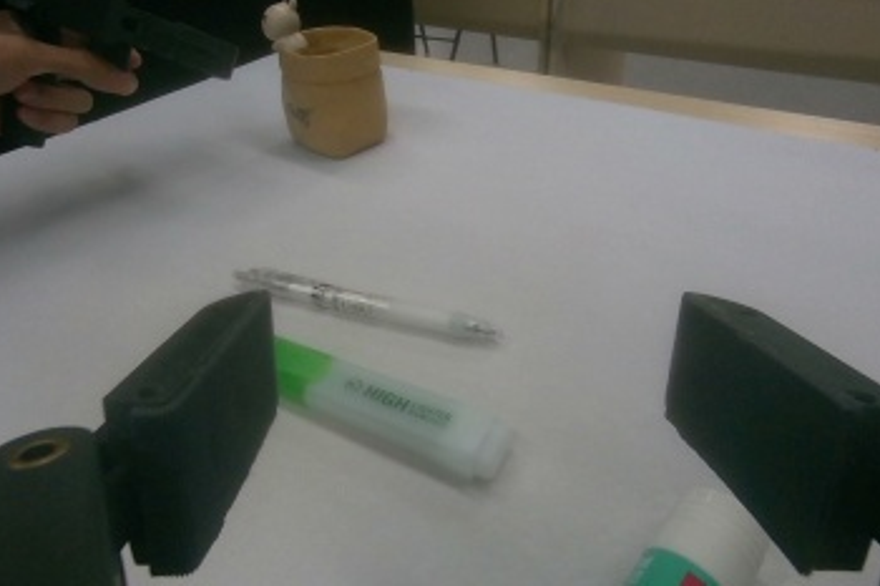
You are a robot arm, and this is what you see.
The width of the cup is 7 centimeters.
From the lens, the bottle is about 15 centimeters away.
Seen from the camera, the highlighter lies at a depth of 21 centimeters.
